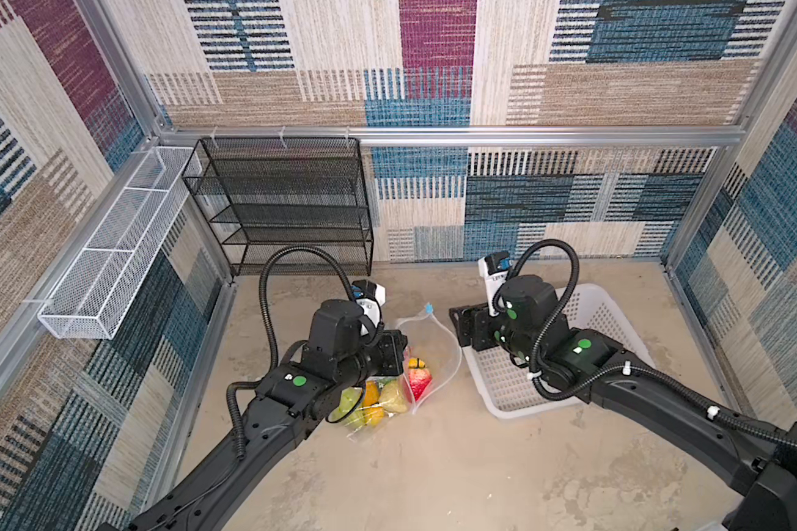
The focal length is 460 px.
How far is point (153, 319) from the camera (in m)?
0.94
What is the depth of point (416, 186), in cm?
109.0
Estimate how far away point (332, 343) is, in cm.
57.2
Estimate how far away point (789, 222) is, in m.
0.85
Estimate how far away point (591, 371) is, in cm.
54.2
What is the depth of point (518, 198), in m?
1.11
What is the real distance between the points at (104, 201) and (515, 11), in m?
0.78
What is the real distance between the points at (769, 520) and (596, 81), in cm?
78.8
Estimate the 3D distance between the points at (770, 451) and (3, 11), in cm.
105.6
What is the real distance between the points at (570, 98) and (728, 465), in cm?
74.1
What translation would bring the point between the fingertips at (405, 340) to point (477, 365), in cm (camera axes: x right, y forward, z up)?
13.5, 13.3, -5.8
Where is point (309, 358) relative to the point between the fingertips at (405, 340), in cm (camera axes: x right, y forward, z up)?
-11.0, -19.9, -1.0
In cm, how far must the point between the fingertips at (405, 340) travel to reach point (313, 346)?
22.9
